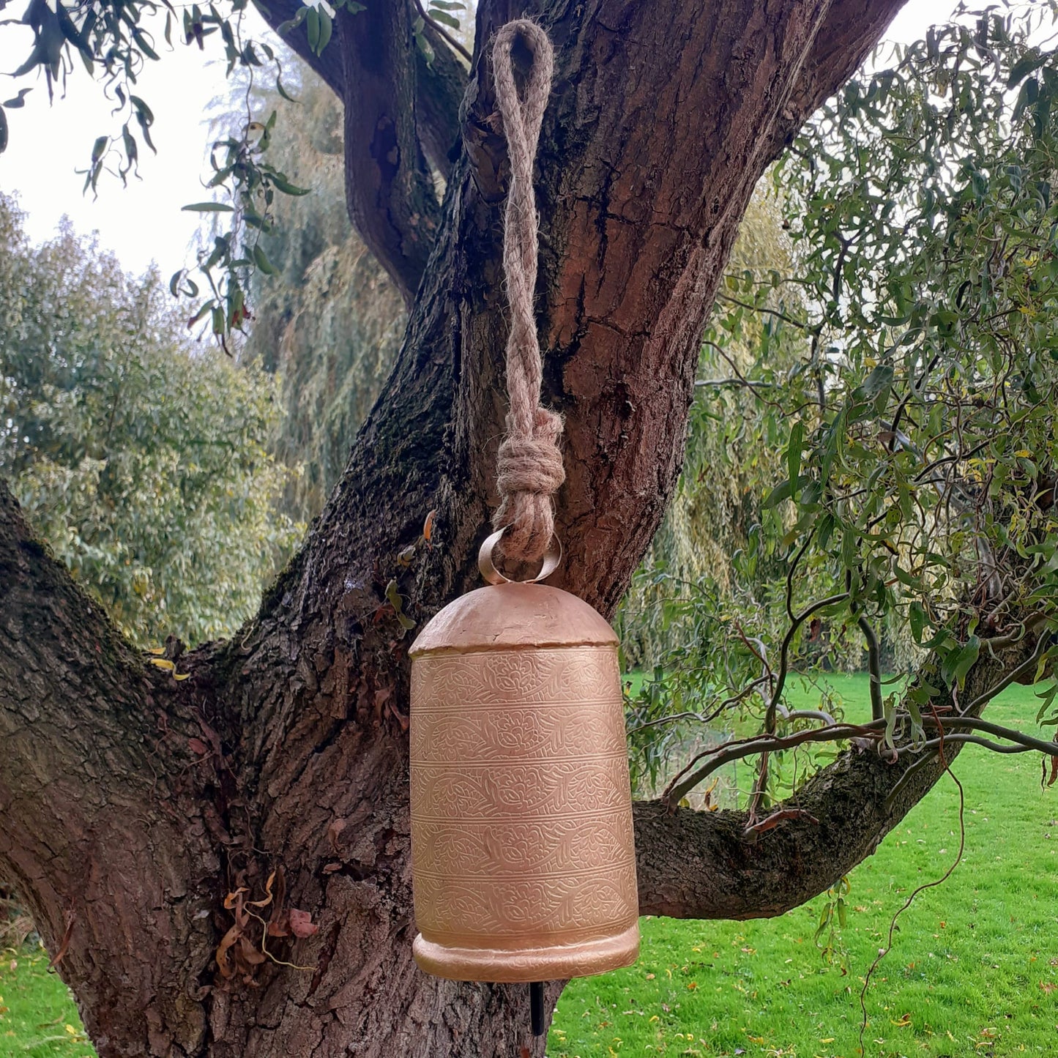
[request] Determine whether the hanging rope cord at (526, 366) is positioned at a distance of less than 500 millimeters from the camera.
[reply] No.
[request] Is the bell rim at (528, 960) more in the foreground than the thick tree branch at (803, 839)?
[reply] Yes.
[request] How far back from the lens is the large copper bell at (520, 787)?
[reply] 86.8 centimeters.
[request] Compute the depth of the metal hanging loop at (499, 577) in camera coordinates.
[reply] 91.0 centimeters.
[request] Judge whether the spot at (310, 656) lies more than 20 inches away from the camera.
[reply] Yes.
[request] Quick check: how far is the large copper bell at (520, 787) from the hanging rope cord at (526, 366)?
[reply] 24.9 centimeters.
